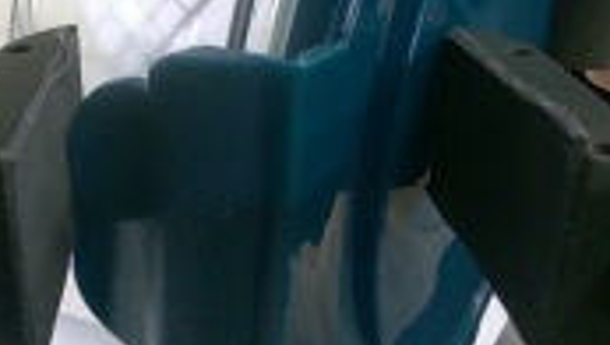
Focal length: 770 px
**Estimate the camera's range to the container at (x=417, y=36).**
~10.4 centimeters

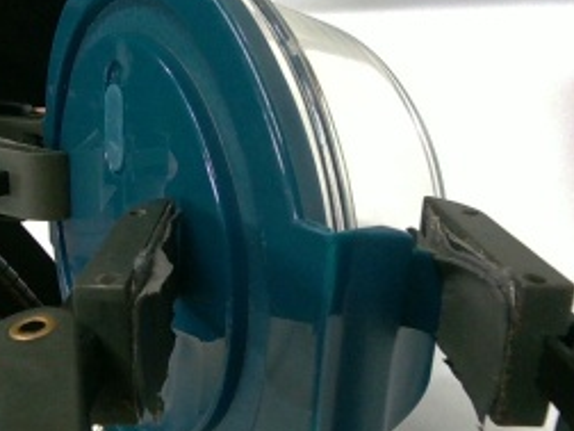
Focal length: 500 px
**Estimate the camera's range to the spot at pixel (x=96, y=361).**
~6.2 centimeters

